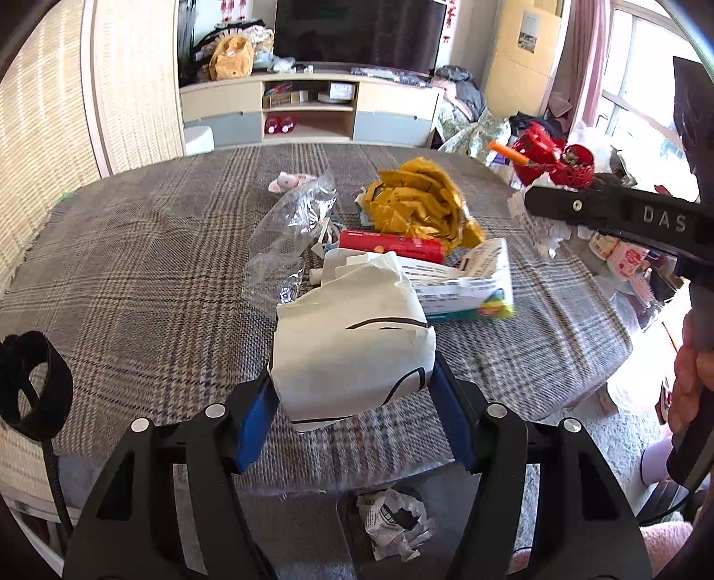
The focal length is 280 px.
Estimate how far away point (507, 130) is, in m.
1.27
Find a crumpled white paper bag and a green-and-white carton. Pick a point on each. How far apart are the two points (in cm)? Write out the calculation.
Crumpled white paper bag: pixel (357, 344), depth ≈ 9.0 cm
Green-and-white carton: pixel (473, 286), depth ≈ 18.7 cm
Gap in the image plane ≈ 8.6 cm
Depth gap = 18.7 − 9.0 = 9.7 cm
Distance = √(gap in the image plane² + depth gap²) = √(8.6² + 9.7²) = 13.0 cm
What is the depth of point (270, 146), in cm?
46.1
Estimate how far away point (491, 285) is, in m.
0.19
